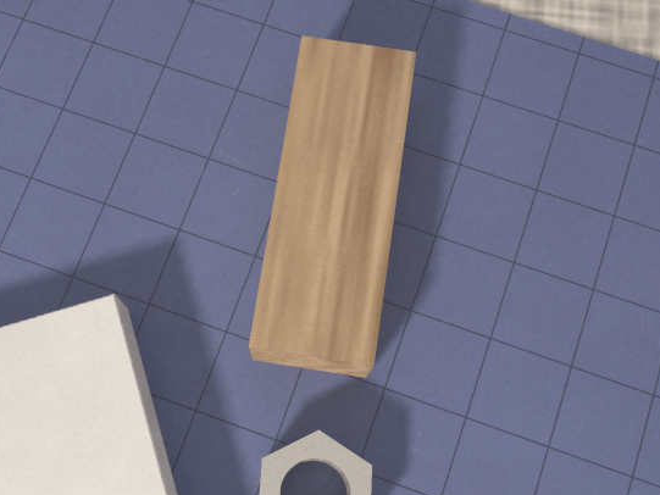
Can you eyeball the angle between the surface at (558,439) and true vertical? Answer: ~90°.
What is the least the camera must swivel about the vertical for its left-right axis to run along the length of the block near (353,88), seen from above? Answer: ~82°.
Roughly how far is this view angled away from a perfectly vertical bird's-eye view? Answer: ~17°.
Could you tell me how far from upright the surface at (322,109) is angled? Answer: ~90°.
